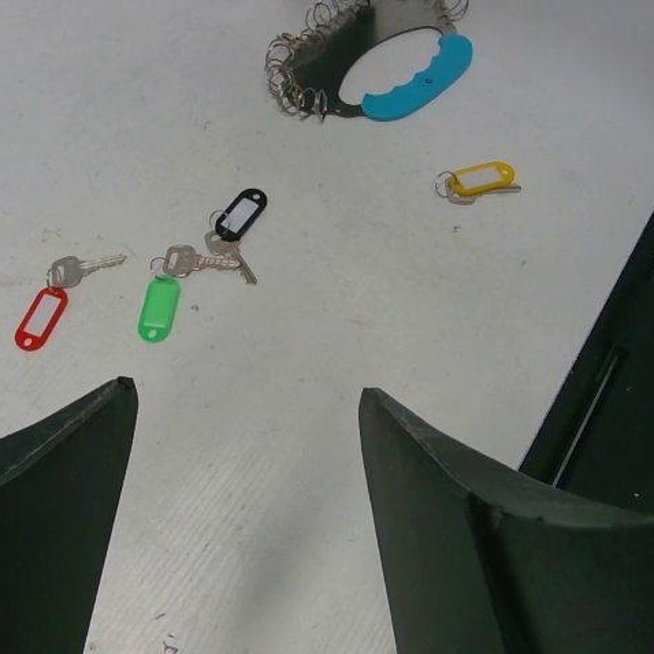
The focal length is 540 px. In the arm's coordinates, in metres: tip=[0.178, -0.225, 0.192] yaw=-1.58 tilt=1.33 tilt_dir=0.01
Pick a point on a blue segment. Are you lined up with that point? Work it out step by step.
Blue segment: pixel (449, 64)
Spot straight below the gripper: (270, 496)
Gap right in the picture ~ 0.142 m
Gap up in the picture ~ 0.338 m
Picture right, in the arm's axes = (cos(yaw), sin(yaw)) = (cos(-1.58), sin(-1.58)) = (-0.009, -1.000)
Picture up, in the arm's axes = (-sin(yaw), cos(yaw)) = (1.000, -0.009)
Move = gap right * picture right + gap up * picture up = 0.142 * (-0.009, -1.000) + 0.338 * (1.000, -0.009) = (0.337, -0.145) m
Goal = tip + move = (0.178, -0.225) + (0.337, -0.145) = (0.515, -0.370) m
Length of the move = sqrt(0.337**2 + (-0.145)**2) = 0.367 m
Lined up (within 0.02 m)? 0.367 >= 0.02, so no
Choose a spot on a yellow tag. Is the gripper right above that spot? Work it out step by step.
Yellow tag: pixel (474, 181)
Spot straight below the gripper: (270, 496)
Gap right in the picture ~ 0.146 m
Gap up in the picture ~ 0.221 m
Picture right, in the arm's axes = (cos(yaw), sin(yaw)) = (cos(-1.58), sin(-1.58)) = (-0.009, -1.000)
Picture up, in the arm's axes = (-sin(yaw), cos(yaw)) = (1.000, -0.009)
Move = gap right * picture right + gap up * picture up = 0.146 * (-0.009, -1.000) + 0.221 * (1.000, -0.009) = (0.220, -0.148) m
Goal = tip + move = (0.178, -0.225) + (0.220, -0.148) = (0.398, -0.373) m
Length of the move = sqrt(0.220**2 + (-0.148)**2) = 0.265 m
Lined up (within 0.02 m)? 0.265 >= 0.02, so no
